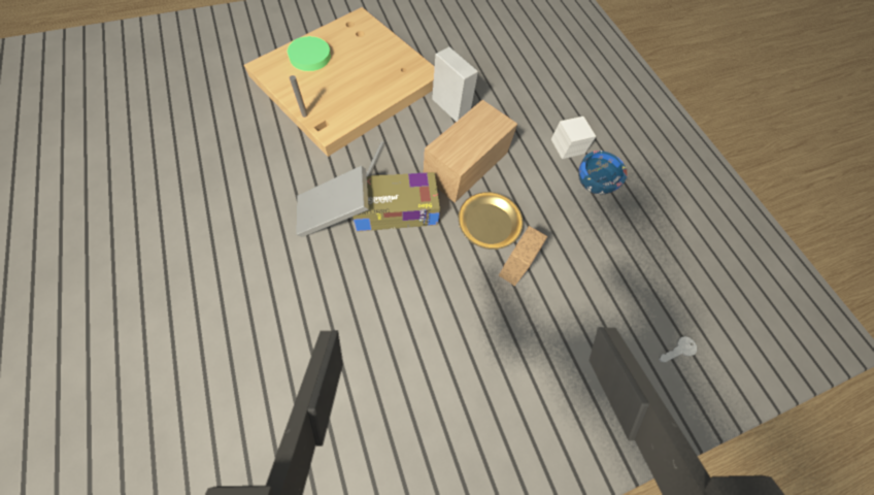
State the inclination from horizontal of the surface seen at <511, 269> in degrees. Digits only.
90

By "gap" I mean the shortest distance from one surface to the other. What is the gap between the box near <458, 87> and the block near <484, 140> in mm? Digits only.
24

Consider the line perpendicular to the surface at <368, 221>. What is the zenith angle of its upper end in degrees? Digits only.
90

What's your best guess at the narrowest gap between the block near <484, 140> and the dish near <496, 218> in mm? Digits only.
10

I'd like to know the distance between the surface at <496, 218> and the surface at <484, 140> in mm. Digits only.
85

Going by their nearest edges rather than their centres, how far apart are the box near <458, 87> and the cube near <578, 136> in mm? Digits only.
108

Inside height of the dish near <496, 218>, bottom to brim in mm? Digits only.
9

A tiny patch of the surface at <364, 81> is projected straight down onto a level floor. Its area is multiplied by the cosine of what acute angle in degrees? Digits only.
0

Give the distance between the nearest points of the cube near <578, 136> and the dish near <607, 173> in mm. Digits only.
12

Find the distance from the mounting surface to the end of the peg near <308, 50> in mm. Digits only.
10

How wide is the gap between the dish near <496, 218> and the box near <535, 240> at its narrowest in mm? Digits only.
5

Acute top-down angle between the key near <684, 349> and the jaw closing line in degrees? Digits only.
14

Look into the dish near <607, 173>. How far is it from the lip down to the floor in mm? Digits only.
18

